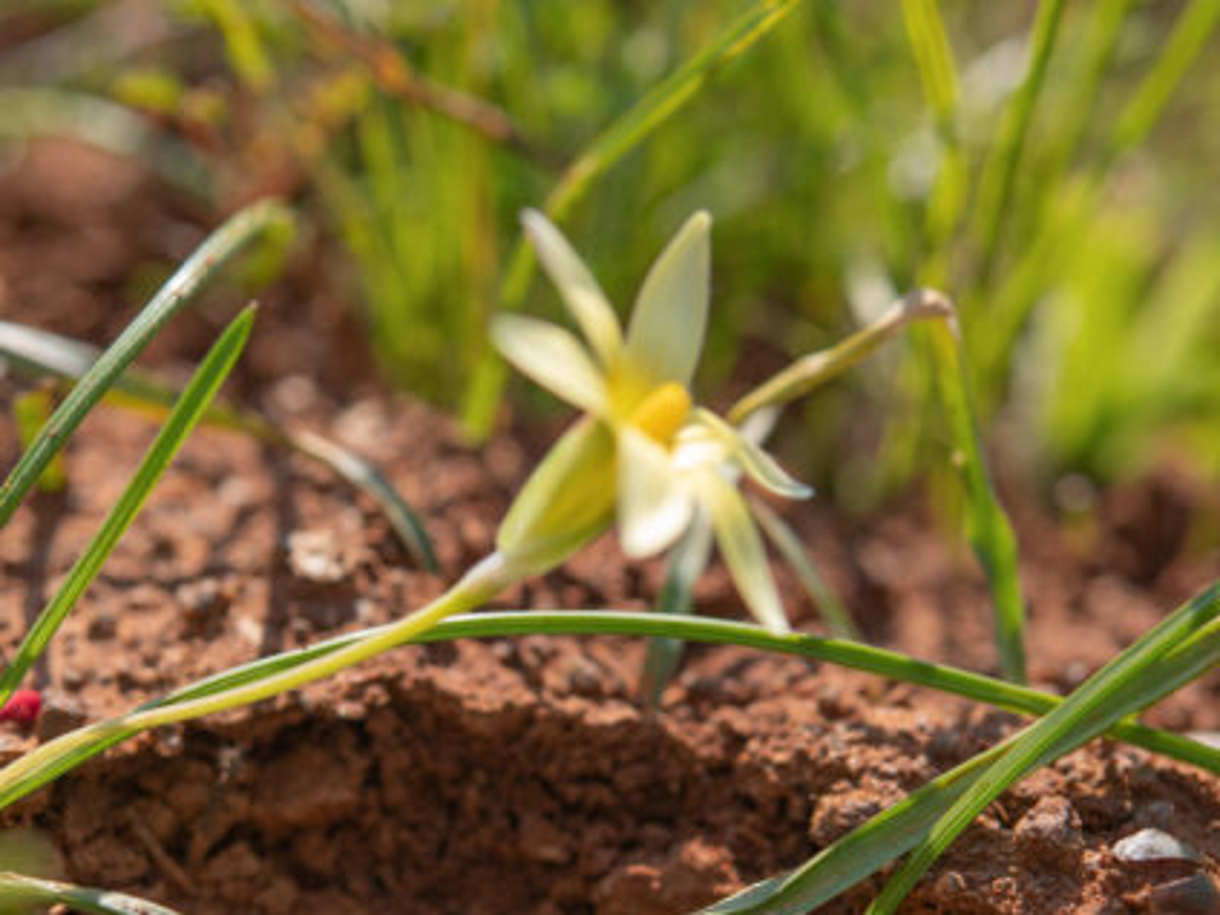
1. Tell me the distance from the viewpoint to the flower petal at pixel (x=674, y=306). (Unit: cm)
13.4 cm
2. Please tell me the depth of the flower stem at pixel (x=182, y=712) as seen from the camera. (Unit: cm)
14.1 cm
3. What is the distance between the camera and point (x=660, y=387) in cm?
13.4 cm
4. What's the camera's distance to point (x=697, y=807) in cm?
16.4 cm
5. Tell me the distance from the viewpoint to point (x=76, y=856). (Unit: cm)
15.3 cm
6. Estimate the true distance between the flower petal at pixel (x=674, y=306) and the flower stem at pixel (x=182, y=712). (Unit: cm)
4.0 cm
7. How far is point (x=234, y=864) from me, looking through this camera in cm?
16.0 cm
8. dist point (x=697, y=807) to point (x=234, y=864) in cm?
3.4 cm
